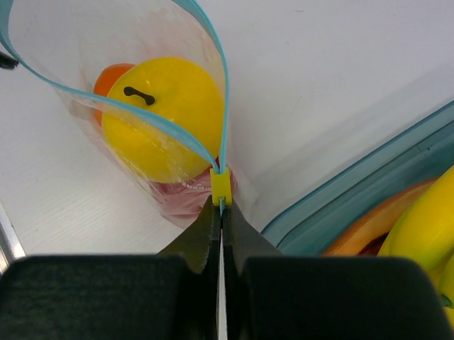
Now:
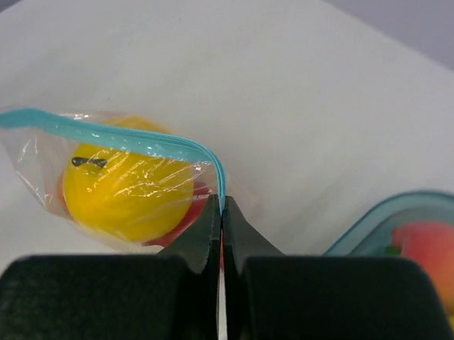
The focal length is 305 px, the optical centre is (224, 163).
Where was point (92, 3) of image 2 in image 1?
out of view
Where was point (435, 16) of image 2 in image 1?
out of view
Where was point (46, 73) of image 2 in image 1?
out of view
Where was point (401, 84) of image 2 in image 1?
out of view
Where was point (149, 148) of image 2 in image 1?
moved
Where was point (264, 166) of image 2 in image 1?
[353, 53]
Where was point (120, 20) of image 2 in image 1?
out of view
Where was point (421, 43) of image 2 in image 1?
out of view
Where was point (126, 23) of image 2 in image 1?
out of view
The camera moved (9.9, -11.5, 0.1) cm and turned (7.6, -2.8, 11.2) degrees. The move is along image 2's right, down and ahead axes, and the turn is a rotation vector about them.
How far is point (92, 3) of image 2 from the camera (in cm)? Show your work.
Same point in image 1: out of view, so can't triangulate
Depth: about 51.6 cm
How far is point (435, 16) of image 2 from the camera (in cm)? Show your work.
Same point in image 1: out of view, so can't triangulate
Depth: about 38.3 cm
